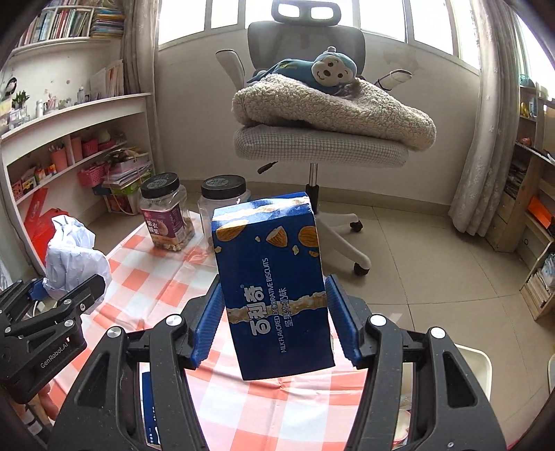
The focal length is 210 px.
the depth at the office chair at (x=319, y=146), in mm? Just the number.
434

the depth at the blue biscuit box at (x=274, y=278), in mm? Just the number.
107

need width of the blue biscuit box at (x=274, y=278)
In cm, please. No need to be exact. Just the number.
5

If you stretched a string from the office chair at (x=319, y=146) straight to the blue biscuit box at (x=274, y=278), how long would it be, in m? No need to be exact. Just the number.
0.39

